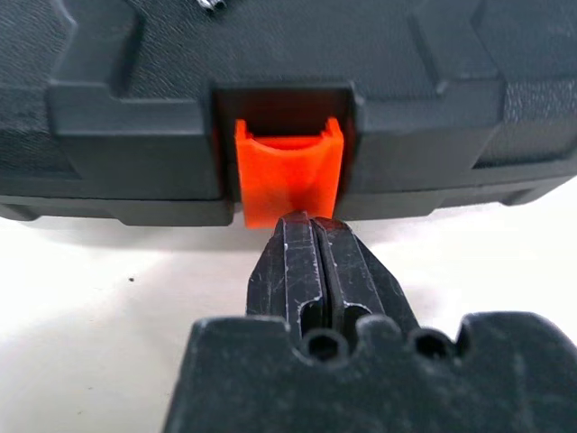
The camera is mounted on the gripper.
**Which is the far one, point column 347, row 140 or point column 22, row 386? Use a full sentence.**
When point column 347, row 140 and point column 22, row 386 are compared by camera distance, the farther is point column 22, row 386.

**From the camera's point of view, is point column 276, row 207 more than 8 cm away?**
Yes.

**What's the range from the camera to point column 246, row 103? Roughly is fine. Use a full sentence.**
The distance from the camera to point column 246, row 103 is 8 cm.

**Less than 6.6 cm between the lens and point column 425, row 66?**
No.

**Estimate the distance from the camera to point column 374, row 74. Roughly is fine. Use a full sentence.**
From the lens, point column 374, row 74 is about 8 cm away.

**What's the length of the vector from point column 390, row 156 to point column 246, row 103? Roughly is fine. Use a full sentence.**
As the crow flies, point column 390, row 156 to point column 246, row 103 is 4 cm.

